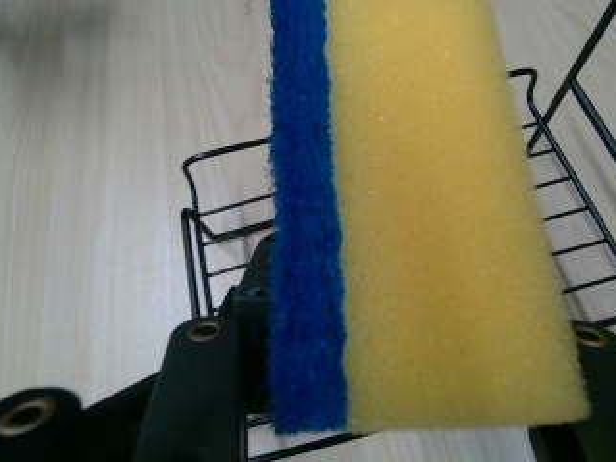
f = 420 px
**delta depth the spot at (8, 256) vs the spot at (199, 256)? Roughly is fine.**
5 cm.

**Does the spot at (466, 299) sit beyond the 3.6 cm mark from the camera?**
Yep.

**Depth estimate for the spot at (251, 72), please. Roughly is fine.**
31 cm.

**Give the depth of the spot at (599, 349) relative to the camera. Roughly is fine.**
7 cm.

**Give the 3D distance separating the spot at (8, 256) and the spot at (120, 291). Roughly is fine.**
9 cm.

